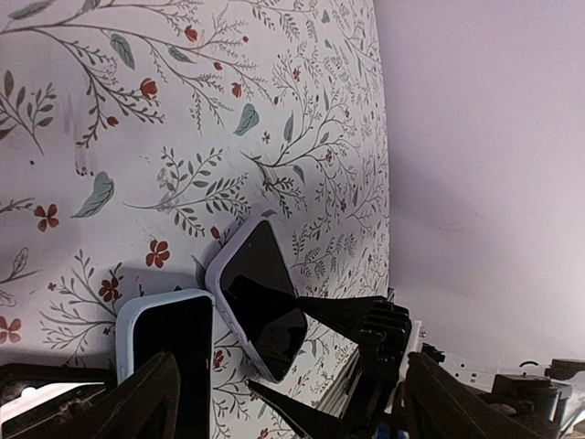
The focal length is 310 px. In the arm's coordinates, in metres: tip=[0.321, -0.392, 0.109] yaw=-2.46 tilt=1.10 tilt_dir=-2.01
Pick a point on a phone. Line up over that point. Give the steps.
Phone: pixel (247, 276)
Spot straight below the gripper: (147, 320)
Offset right in the image ≈ 0.093 m
Offset up in the image ≈ 0.002 m
Image right, in the arm's axes = (cos(yaw), sin(yaw)) = (cos(-2.46), sin(-2.46)) = (-0.777, -0.630)
Image up, in the arm's axes = (-sin(yaw), cos(yaw)) = (0.630, -0.777)
Move = offset right × image right + offset up × image up = 0.093 × (-0.777, -0.630) + 0.002 × (0.630, -0.777) = (-0.071, -0.060) m
Target = tip + move = (0.321, -0.392) + (-0.071, -0.060) = (0.250, -0.452) m
Distance to move = √((-0.071)² + (-0.060)²) = 0.093 m
Lined up before moving (within 0.02 m)? 0.093 ≥ 0.02, so no
